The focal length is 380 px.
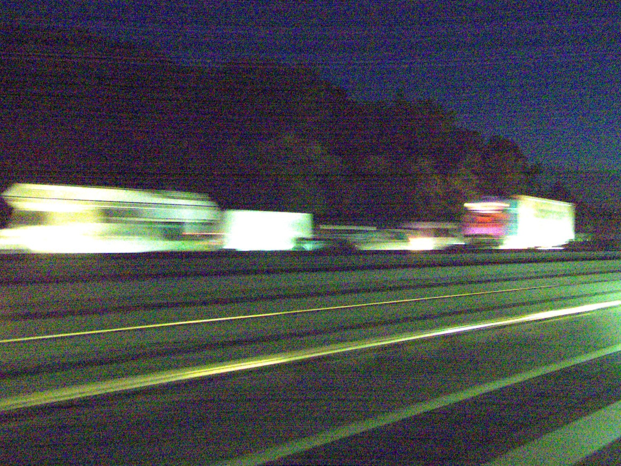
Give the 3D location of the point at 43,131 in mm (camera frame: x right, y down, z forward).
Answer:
(-40172, -14708, 58257)

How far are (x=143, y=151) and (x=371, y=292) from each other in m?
71.7

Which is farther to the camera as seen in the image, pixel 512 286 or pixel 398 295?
pixel 512 286

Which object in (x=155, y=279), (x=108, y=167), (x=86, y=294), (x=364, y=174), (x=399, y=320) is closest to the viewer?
(x=86, y=294)

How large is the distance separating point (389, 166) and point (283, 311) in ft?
256

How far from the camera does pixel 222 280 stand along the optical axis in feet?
9.19

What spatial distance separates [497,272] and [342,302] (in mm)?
2266

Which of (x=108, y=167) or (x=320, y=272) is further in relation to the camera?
(x=108, y=167)

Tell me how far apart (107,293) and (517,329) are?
5265 millimetres

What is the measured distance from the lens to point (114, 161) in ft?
199

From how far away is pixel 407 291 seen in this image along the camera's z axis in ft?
12.3

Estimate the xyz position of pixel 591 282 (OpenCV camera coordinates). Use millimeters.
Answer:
(4246, 712, 5709)

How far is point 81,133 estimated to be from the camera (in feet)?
211

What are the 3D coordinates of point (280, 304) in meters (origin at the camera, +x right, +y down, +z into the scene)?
(-0.24, 0.55, 3.04)

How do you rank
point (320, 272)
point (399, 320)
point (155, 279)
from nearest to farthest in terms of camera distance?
point (155, 279) < point (320, 272) < point (399, 320)

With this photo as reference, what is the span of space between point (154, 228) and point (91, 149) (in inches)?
2415

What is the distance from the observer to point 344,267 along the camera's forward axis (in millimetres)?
3608

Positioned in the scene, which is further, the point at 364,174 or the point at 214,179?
the point at 364,174

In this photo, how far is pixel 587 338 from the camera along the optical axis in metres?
5.22

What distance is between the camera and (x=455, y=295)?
4.16 m

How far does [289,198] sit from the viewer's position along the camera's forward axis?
51500 millimetres

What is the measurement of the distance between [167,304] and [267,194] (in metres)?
49.0

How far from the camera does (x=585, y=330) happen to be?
5.60m
